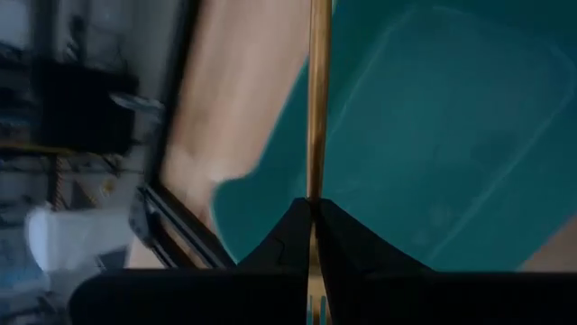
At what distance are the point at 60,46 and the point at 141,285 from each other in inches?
119.27

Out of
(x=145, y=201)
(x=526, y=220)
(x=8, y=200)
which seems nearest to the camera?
(x=526, y=220)

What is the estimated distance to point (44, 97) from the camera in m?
1.718

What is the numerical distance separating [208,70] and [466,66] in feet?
0.819

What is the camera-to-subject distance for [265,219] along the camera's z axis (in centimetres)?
21.4

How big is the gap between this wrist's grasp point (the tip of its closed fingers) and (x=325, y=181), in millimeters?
123

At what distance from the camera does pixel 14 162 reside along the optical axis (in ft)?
8.941

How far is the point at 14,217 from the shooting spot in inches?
125.13

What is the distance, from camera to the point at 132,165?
88.33 inches

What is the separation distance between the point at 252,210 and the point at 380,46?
145 mm

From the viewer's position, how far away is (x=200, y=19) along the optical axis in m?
0.328

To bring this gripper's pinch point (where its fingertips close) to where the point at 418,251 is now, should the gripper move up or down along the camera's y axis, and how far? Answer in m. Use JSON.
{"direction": "down", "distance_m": 0.037}

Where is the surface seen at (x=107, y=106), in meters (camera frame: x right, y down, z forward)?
(-1.221, -0.387, 1.931)

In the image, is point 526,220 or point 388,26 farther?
point 388,26

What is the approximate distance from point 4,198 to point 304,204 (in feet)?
14.235

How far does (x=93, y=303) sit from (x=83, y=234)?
2060 mm

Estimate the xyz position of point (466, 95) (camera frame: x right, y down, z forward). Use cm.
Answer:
(10.4, -4.1, 17.1)

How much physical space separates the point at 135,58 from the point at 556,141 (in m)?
2.445

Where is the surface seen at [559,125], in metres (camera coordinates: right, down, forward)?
(0.136, -0.020, 0.146)

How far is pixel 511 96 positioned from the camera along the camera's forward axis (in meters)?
0.157

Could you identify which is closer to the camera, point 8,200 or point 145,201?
point 145,201

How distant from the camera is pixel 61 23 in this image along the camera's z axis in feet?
7.488

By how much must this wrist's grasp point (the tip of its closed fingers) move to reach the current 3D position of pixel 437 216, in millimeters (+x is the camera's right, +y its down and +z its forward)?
(82, 13, 73)

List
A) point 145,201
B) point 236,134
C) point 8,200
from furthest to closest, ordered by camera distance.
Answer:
point 8,200
point 145,201
point 236,134

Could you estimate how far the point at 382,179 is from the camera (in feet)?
0.669

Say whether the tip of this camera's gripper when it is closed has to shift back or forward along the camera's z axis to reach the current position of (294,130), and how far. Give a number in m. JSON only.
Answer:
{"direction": "forward", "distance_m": 0.098}

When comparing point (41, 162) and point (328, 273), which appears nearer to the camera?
point (328, 273)
